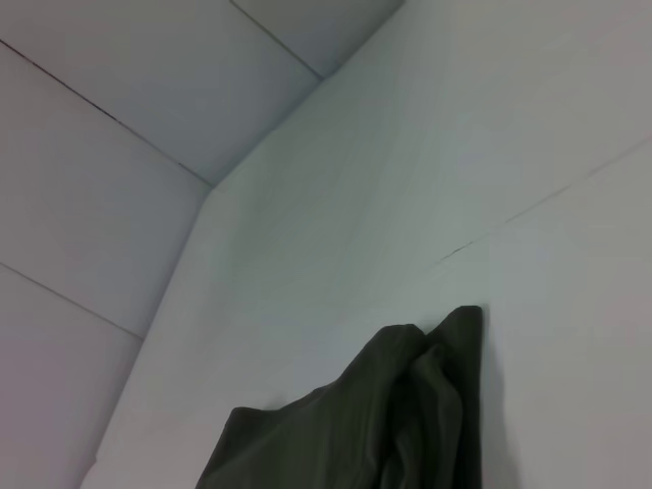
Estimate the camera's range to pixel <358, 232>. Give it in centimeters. ~61.1 cm
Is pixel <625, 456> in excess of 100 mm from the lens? yes
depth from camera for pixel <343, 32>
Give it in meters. ~0.985 m
